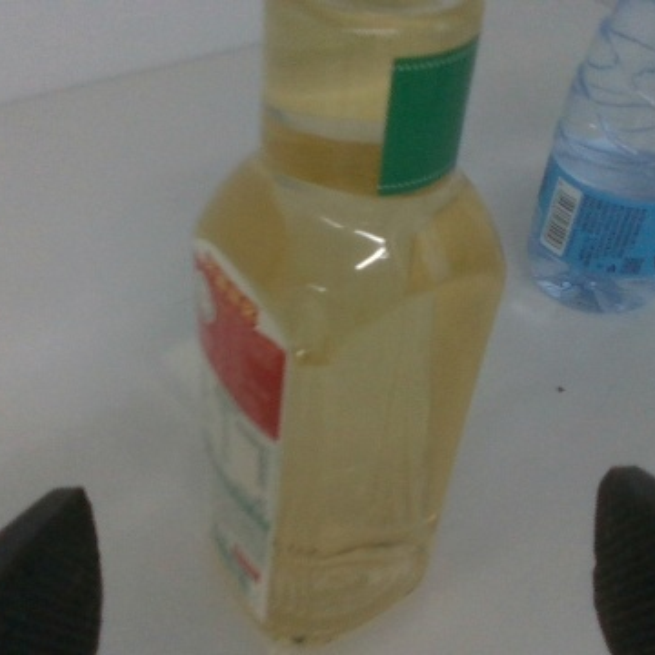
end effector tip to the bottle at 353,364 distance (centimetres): 7.0
